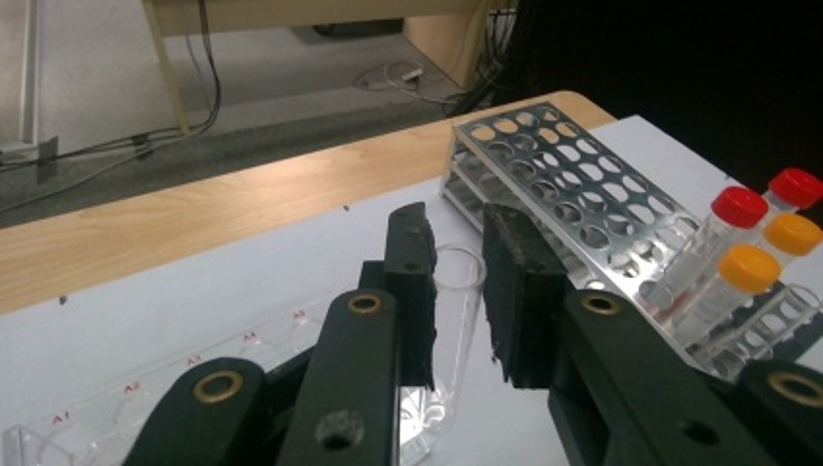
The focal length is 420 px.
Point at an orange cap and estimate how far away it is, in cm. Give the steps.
Position in the image: (746, 266)
Endpoints: (733, 284), (765, 252)
Size in the image = √((765 − 733)² + (284 − 252)²) = 45 px
Actual size ≈ 2.0 cm
Distance = focal length × actual size / size in the image = 420 × 2.0 / 45 = 18.7 cm
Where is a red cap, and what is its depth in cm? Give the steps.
Position in the image: (738, 206)
Endpoints: (723, 190), (756, 223)
Size in the image = √((756 − 723)² + (223 − 190)²) = 47 px
Actual size ≈ 2.1 cm
Distance = focal length × actual size / size in the image = 420 × 2.1 / 47 = 18.8 cm
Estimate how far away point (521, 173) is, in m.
0.297
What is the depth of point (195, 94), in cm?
164.5
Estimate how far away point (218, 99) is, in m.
1.417
